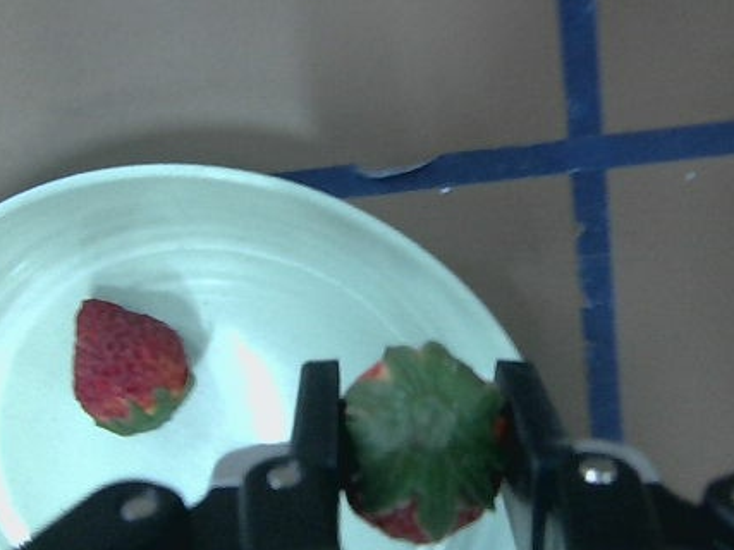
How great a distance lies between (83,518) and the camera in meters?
0.10

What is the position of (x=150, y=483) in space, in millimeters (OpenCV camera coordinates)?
(-30, 28, 112)

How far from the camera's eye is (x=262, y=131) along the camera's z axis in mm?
231

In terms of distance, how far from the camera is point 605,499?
0.353 feet

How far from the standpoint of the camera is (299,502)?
0.11 meters

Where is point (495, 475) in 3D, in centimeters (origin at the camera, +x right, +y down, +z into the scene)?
(2.3, 3.6, 14.7)

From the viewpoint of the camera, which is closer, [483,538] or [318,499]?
[318,499]

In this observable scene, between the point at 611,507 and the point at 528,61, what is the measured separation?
14.9cm

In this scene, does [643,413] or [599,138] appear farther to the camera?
[643,413]

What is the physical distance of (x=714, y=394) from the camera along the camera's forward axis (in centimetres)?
25.4

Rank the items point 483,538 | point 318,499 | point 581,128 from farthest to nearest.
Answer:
point 483,538
point 581,128
point 318,499

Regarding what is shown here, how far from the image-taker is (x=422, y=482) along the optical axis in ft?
0.46

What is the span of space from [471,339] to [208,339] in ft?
0.26

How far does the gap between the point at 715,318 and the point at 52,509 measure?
21.8 cm

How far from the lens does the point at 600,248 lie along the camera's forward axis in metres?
0.24

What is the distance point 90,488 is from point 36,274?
0.07 metres

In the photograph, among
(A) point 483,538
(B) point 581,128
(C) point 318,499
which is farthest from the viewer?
(A) point 483,538

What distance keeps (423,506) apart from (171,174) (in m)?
0.13

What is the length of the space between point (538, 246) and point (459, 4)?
0.244ft

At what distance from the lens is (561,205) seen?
236mm

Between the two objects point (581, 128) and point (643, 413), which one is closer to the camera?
point (581, 128)

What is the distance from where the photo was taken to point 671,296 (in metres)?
0.24

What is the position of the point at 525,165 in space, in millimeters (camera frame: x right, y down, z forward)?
(46, -32, 232)
